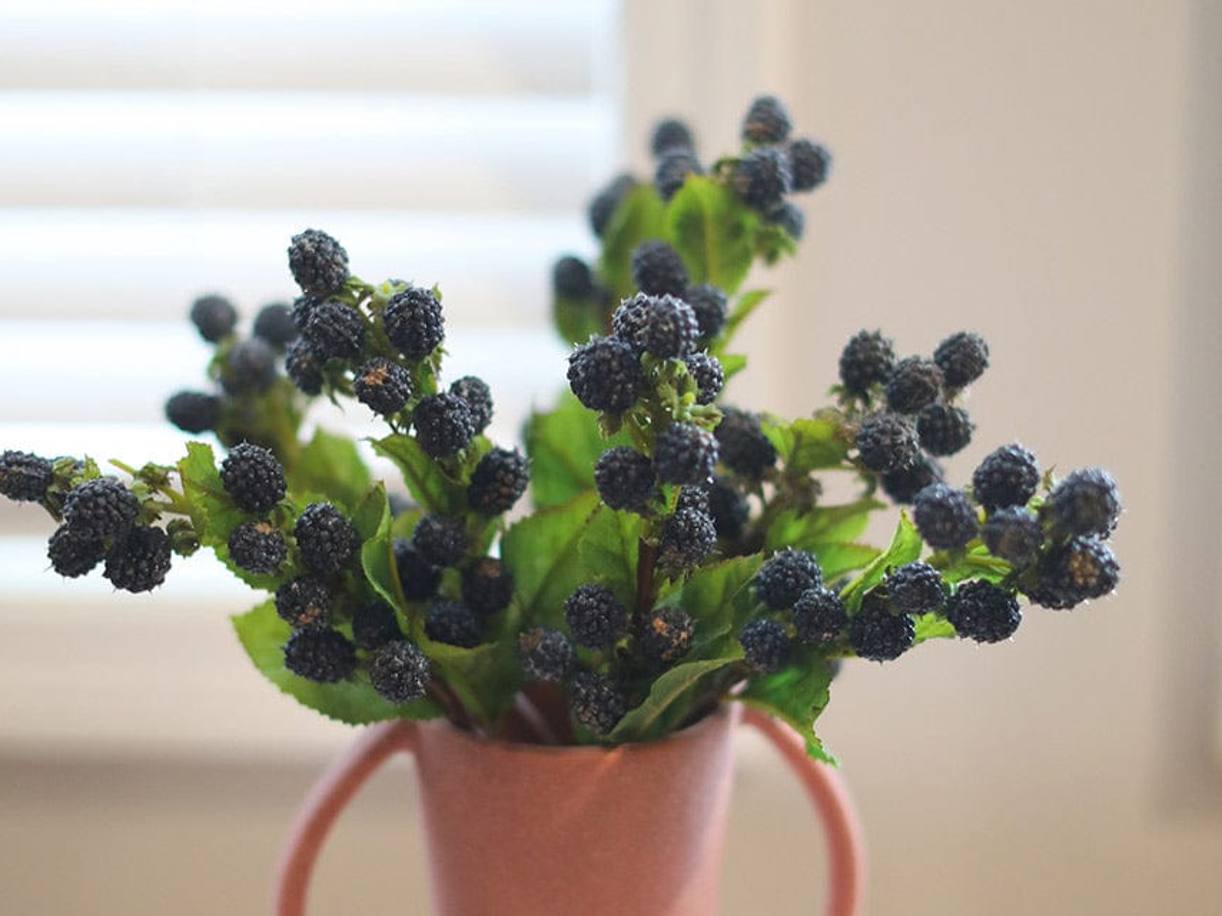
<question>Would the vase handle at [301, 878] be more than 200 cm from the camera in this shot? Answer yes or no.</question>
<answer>no</answer>
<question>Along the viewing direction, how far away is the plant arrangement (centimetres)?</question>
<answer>roughly 75.6 cm</answer>
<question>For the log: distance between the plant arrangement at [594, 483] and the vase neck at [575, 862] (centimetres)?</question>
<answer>roughly 12.6 cm</answer>
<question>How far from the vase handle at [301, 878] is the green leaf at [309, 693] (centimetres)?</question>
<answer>roughly 6.8 cm</answer>
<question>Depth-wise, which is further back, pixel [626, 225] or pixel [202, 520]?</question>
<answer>pixel [626, 225]</answer>
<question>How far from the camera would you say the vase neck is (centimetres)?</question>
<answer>roughly 80.1 cm</answer>
